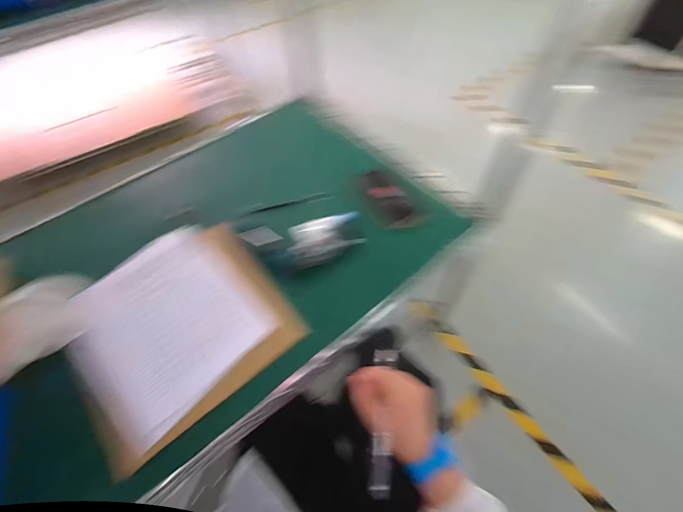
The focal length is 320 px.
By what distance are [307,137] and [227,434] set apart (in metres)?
1.114

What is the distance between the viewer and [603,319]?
112.0 centimetres

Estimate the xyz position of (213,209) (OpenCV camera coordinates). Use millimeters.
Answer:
(-469, -170, 1155)

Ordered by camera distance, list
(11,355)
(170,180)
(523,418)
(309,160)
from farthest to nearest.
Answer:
(309,160) > (523,418) > (170,180) > (11,355)

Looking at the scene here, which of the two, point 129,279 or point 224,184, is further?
point 224,184

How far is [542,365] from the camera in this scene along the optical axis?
128.1 centimetres

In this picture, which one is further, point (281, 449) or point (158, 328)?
point (281, 449)

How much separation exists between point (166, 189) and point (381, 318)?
74.1 centimetres

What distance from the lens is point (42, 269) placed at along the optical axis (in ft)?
2.304

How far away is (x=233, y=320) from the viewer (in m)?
0.527

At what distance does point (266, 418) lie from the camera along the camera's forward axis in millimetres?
490

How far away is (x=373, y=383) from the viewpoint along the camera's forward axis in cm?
41.2

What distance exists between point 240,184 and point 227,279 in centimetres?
73.5

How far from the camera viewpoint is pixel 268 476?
0.539 metres

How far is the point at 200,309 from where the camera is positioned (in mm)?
546

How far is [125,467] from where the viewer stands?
1.390 ft

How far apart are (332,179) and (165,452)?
3.905ft

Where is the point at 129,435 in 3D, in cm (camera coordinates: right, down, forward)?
(-29.4, 25.0, 43.8)

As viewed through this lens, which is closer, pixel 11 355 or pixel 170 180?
pixel 11 355

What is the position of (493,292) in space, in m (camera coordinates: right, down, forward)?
(0.677, 0.161, 1.407)

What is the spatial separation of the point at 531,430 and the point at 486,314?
0.474 meters

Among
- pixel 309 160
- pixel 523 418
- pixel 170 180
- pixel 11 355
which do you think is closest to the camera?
pixel 11 355

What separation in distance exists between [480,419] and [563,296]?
57.8 centimetres
